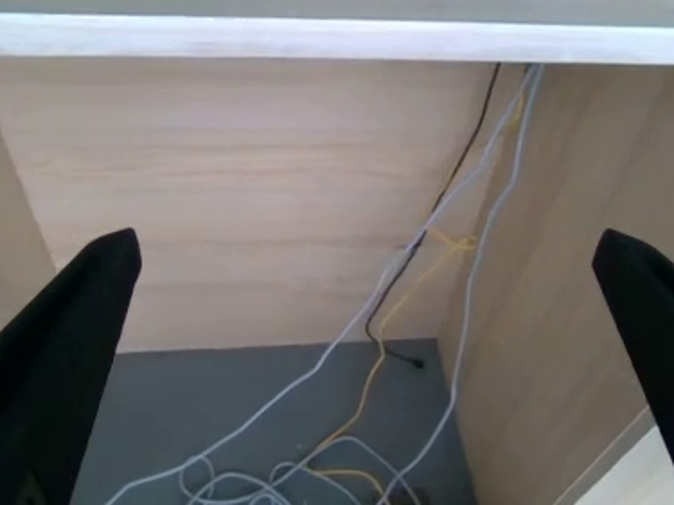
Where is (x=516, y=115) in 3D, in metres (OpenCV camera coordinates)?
(0.249, -0.187, 0.840)

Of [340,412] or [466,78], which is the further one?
[340,412]

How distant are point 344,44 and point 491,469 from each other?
901mm

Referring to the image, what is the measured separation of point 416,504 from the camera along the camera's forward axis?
103.9 centimetres

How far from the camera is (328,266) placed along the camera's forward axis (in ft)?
3.498

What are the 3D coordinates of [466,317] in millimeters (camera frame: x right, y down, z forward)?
(234, 119, 1083)

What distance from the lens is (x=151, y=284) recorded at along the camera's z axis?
41.56 inches

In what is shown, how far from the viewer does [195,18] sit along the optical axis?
238 millimetres

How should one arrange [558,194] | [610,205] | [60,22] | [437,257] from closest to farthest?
[60,22] < [610,205] < [558,194] < [437,257]

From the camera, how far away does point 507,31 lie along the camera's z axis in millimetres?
257

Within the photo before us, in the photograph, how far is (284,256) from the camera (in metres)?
1.037

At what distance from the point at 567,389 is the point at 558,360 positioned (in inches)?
1.52

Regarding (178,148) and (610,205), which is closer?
(610,205)

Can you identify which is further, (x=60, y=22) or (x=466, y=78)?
(x=466, y=78)

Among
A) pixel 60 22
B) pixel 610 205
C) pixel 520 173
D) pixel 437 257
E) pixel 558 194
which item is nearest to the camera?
pixel 60 22

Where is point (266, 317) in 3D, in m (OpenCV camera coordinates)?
(-0.133, 0.127, 1.150)

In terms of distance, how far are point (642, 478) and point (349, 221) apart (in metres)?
0.548

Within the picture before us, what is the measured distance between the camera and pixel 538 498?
0.837 metres

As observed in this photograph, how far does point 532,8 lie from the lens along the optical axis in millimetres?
272

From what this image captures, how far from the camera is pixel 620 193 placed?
2.134 feet

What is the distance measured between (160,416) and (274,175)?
517 millimetres

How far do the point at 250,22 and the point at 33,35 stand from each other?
3.34 inches

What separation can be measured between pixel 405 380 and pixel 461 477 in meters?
0.208
